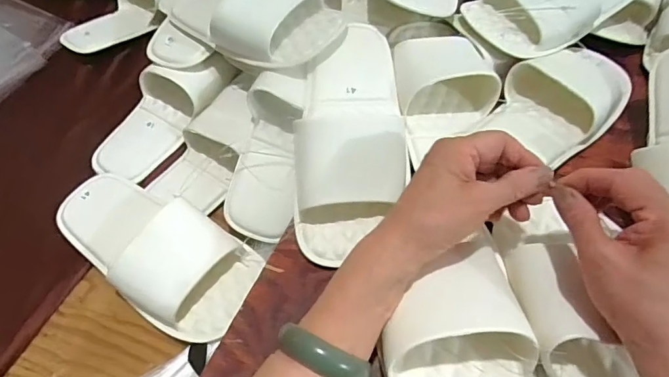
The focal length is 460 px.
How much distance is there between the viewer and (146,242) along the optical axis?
408mm

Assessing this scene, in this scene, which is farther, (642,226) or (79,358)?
(79,358)

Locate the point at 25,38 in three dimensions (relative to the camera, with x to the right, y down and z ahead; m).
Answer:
(-0.487, -0.237, 0.727)

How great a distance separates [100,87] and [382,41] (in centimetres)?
41.1

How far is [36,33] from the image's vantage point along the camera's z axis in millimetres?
720

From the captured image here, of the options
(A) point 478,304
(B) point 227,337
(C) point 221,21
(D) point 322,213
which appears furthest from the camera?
(C) point 221,21

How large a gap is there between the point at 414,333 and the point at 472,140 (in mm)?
135

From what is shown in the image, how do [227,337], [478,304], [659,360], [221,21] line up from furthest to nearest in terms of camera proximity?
[221,21] → [227,337] → [478,304] → [659,360]

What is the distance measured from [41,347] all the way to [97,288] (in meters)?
0.067

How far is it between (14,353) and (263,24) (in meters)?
0.377

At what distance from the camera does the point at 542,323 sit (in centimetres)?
31.1

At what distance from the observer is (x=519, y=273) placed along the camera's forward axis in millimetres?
347

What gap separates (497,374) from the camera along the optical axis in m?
0.322

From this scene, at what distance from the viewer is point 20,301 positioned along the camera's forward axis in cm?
44.6

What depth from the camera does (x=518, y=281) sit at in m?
0.346

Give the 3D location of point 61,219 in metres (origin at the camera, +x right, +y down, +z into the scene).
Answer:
(-0.287, 0.033, 0.484)

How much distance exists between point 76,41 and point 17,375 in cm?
46.9

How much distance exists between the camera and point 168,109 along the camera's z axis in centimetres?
56.1

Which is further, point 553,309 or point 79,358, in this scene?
point 79,358

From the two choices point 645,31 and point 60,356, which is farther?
point 645,31

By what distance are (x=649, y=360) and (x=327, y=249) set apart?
8.99 inches

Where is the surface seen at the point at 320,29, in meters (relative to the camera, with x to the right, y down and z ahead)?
(-0.014, -0.158, 0.458)

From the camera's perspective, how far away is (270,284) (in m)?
0.386
